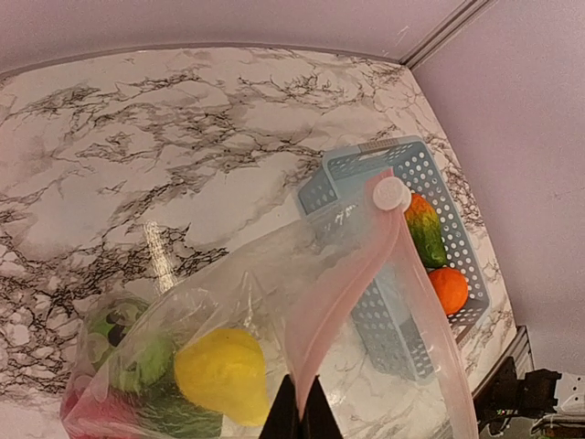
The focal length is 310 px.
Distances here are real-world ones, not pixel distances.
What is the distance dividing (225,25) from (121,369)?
1.601ft

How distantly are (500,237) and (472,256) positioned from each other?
10.80 inches

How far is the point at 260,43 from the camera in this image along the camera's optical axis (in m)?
0.478

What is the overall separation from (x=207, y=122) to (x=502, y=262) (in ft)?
2.216

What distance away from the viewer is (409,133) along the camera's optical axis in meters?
0.570

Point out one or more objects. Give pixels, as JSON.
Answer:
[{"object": "pinkish zipper", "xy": [343, 293]}, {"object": "white round slider", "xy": [391, 194]}]

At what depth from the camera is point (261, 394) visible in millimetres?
202

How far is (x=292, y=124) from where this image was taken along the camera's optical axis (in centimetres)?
43.8

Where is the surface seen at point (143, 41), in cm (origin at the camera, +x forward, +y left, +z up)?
(37.4, 23.7, 28.1)

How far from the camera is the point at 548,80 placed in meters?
0.433

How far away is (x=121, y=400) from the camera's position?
0.204 metres

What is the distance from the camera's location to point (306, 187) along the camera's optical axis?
0.377 metres

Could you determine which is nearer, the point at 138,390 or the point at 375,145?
the point at 138,390

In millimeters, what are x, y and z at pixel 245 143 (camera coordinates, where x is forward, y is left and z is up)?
(393, 70, 108)

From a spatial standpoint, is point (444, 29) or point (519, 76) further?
point (444, 29)

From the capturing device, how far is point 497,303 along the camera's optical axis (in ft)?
1.833

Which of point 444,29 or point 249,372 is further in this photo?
point 444,29

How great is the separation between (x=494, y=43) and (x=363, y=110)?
367 mm
